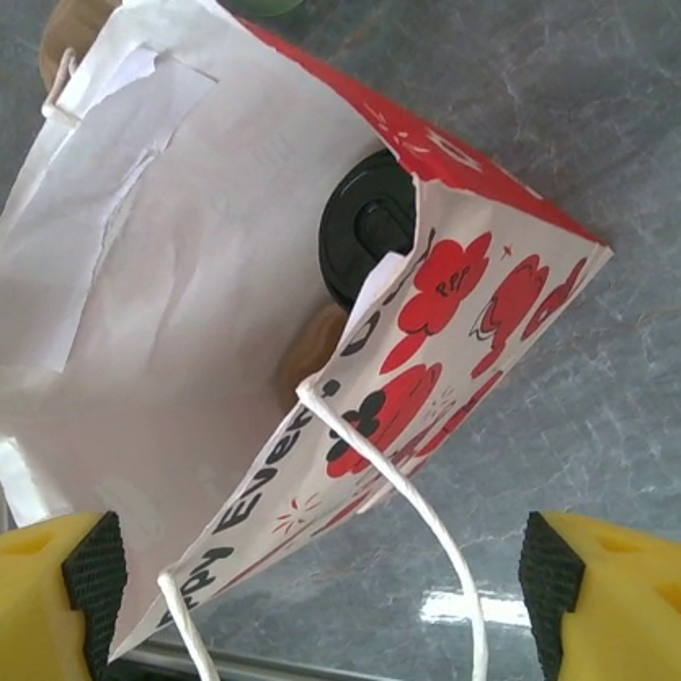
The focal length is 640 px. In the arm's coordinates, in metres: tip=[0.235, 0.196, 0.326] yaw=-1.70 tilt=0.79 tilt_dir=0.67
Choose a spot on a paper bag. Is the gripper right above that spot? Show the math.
Paper bag: pixel (142, 284)
Spot straight below the gripper: (655, 394)
Error right in the image: about -0.194 m
Error up in the image: about 0.056 m
Image right, in the arm's axes = (cos(yaw), sin(yaw)) = (cos(-1.70), sin(-1.70)) = (-0.129, -0.992)
Image up, in the arm's axes = (-sin(yaw), cos(yaw)) = (0.992, -0.129)
Move = error right * image right + error up * image up = -0.194 * (-0.129, -0.992) + 0.056 * (0.992, -0.129) = (0.081, 0.185) m
Target = tip + move = (0.235, 0.196) + (0.081, 0.185) = (0.316, 0.381) m
Length of the move = sqrt(0.081^2 + 0.185^2) = 0.202 m
Lined up (within 0.02 m)? 0.202 >= 0.02, so no
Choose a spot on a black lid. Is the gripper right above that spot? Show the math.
Black lid: pixel (368, 222)
Spot straight below the gripper: (655, 394)
Error right in the image: about -0.103 m
Error up in the image: about 0.085 m
Image right, in the arm's axes = (cos(yaw), sin(yaw)) = (cos(-1.70), sin(-1.70)) = (-0.129, -0.992)
Image up, in the arm's axes = (-sin(yaw), cos(yaw)) = (0.992, -0.129)
Move = error right * image right + error up * image up = -0.103 * (-0.129, -0.992) + 0.085 * (0.992, -0.129) = (0.098, 0.091) m
Target = tip + move = (0.235, 0.196) + (0.098, 0.091) = (0.333, 0.287) m
Length of the move = sqrt(0.098^2 + 0.091^2) = 0.134 m
Lined up (within 0.02 m)? 0.134 >= 0.02, so no
